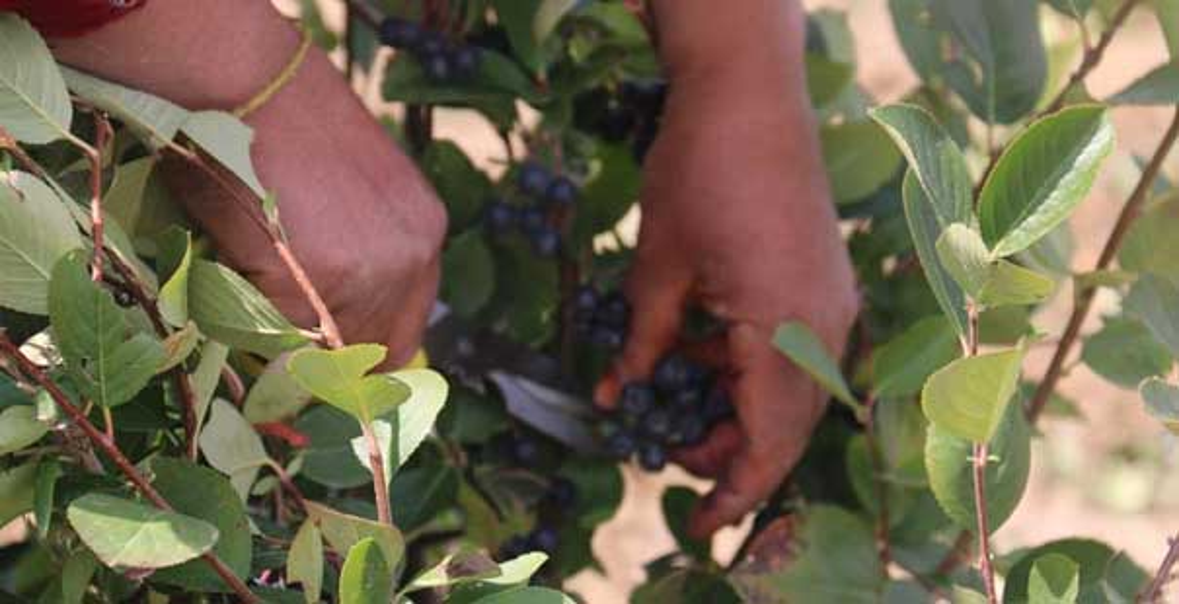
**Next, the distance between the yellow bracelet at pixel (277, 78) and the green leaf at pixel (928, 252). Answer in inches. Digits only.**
10.5

